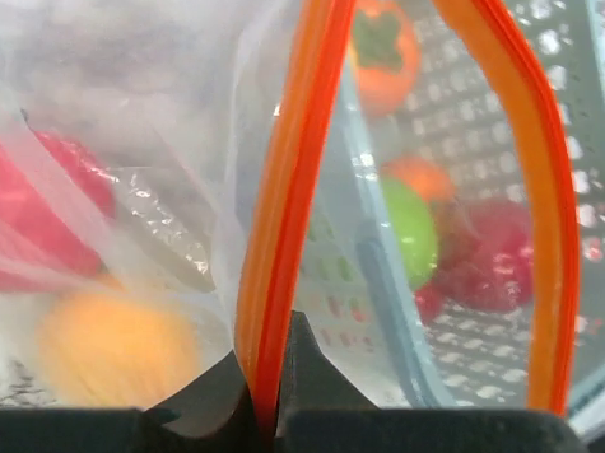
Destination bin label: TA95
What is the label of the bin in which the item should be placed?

The destination bin is labelled TA95.

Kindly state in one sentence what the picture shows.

The picture shows an orange-fingered gripper over a perforated basket of colourful, fruit-like items, with clear plastic and further red and yellow-orange items to the left.

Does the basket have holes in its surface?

Yes, the basket is perforated with many holes.

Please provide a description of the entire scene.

Two orange gripper fingers extend from a dark mount at the bottom of the view. On the right, a pale perforated basket holds several rounded items coloured orange, green and red. On the left, translucent plastic lies in front of or around a red item and a yellow-orange item, both of which appear blurred.

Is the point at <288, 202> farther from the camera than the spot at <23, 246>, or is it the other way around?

Comparing the point at <288, 202> with the spot at <23, 246>, the object at greater depth is the spot at <23, 246>.

